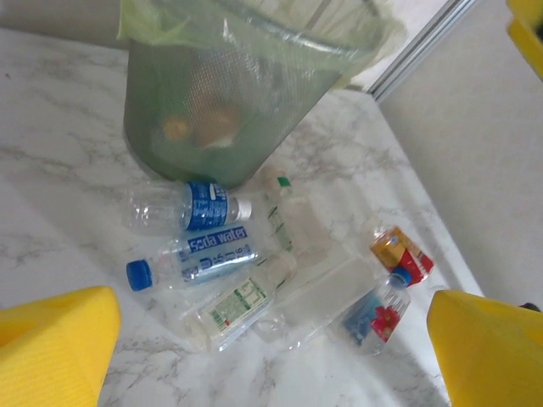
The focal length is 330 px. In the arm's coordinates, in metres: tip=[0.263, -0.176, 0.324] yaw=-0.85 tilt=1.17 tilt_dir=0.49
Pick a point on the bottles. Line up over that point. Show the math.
Bottles: pixel (213, 255)
Spot straight below the gripper: (126, 389)
Gap right in the picture ≈ 0.056 m
Gap up in the picture ≈ 0.135 m
Picture right, in the arm's axes = (cos(yaw), sin(yaw)) = (cos(-0.85), sin(-0.85)) = (0.660, -0.751)
Picture up, in the arm's axes = (-sin(yaw), cos(yaw)) = (0.751, 0.660)
Move = gap right * picture right + gap up * picture up = 0.056 * (0.660, -0.751) + 0.135 * (0.751, 0.660) = (0.138, 0.047) m
Goal = tip + move = (0.263, -0.176) + (0.138, 0.047) = (0.401, -0.129) m
Length of the move = sqrt(0.138^2 + 0.047^2) = 0.146 m
Lined up before moving (within 0.02 m)? 0.146 >= 0.02, so no
